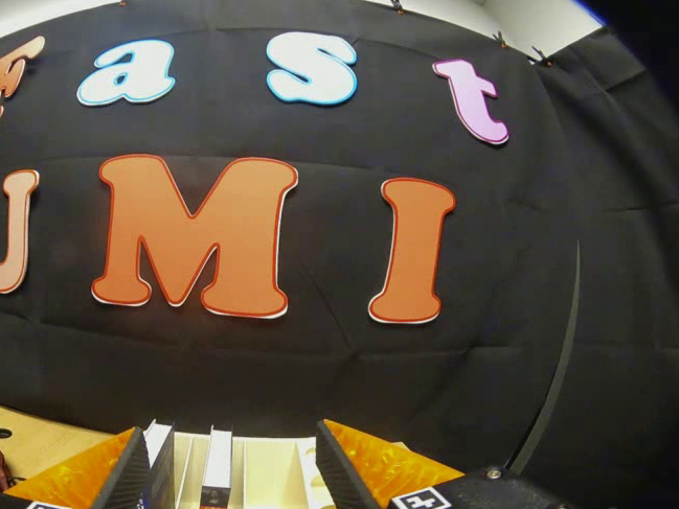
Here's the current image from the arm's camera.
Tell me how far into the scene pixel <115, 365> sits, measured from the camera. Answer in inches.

19.6 inches

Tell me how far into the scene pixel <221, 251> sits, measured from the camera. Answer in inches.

20.7 inches

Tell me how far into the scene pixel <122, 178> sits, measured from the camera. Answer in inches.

19.0 inches

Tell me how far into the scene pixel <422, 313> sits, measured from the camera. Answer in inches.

25.0 inches

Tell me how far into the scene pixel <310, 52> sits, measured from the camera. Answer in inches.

23.5 inches

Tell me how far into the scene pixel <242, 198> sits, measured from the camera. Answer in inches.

21.1 inches

